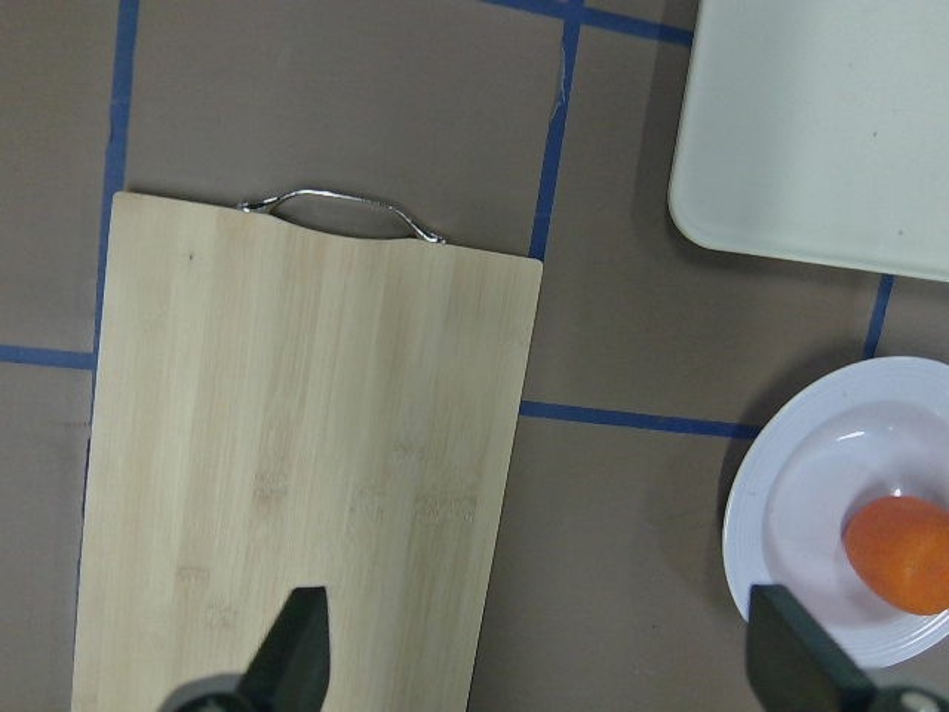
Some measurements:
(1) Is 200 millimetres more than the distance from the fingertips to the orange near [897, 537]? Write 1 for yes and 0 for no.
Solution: 0
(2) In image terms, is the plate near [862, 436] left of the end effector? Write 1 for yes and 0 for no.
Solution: 0
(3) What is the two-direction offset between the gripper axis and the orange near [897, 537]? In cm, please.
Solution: right by 25.7, then down by 8.7
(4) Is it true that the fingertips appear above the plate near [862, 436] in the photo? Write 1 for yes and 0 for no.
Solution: 0
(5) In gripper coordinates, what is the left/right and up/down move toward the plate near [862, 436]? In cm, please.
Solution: right by 24.7, then down by 2.8
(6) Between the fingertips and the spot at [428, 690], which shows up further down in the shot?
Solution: the spot at [428, 690]
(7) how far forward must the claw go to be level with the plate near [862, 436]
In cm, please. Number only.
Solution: 30.1
